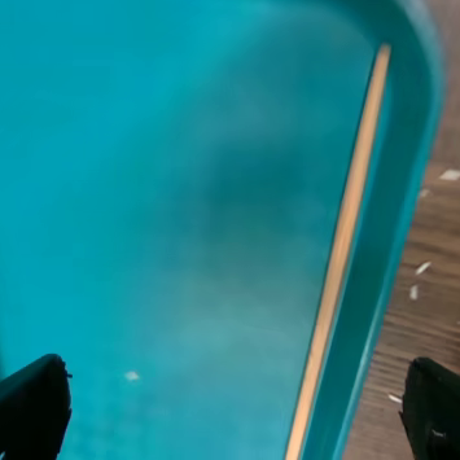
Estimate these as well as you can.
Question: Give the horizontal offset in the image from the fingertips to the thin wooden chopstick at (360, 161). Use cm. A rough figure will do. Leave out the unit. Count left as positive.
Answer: -5

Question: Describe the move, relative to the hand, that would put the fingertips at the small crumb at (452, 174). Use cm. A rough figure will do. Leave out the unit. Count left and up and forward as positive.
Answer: [-8, +2, +8]

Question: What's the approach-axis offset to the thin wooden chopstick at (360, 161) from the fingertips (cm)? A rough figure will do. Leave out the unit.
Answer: 8

